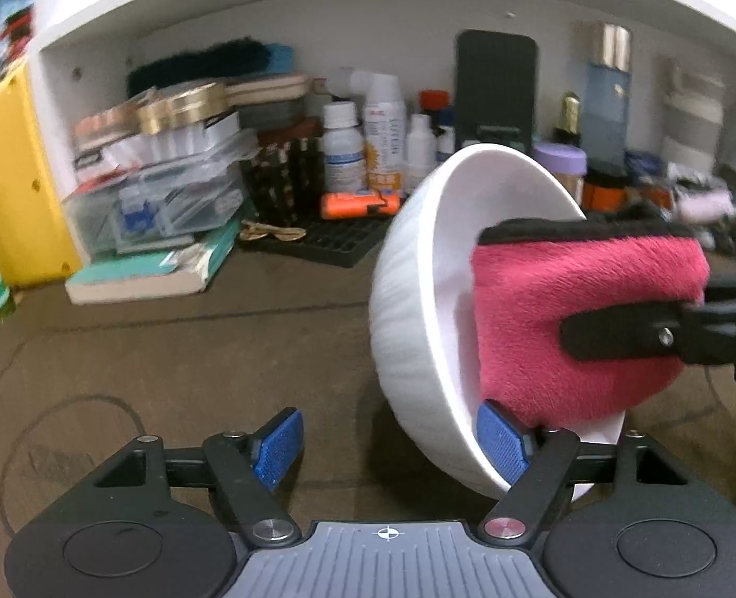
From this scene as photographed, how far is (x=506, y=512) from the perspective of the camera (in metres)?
0.060

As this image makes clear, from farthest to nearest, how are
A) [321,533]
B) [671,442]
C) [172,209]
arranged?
[172,209] → [671,442] → [321,533]

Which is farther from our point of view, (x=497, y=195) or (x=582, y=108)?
(x=582, y=108)

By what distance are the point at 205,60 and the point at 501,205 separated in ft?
1.080

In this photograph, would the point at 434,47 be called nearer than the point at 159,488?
No

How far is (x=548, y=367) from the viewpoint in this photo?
5.07 inches

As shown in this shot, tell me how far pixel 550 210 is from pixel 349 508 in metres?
0.150

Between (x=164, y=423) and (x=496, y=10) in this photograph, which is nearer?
(x=164, y=423)

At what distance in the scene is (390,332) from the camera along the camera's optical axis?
0.340ft

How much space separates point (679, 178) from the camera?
30.2cm

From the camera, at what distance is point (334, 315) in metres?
0.234

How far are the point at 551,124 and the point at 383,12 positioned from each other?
8.66 inches

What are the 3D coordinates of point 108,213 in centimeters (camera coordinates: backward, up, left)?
(-26.5, 7.2, 21.3)

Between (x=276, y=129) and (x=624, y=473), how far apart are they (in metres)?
0.362

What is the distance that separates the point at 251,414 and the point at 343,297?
0.327 feet

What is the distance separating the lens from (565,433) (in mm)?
93

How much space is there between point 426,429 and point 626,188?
1.196 feet

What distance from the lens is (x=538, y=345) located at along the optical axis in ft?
0.423

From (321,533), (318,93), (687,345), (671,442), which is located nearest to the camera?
(321,533)

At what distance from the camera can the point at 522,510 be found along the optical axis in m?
0.060

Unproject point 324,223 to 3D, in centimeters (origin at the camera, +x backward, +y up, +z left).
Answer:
(-31.3, 6.1, 3.5)

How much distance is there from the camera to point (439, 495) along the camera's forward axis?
0.455 ft

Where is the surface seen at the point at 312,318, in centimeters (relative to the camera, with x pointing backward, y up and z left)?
(-23.4, -1.2, 3.3)
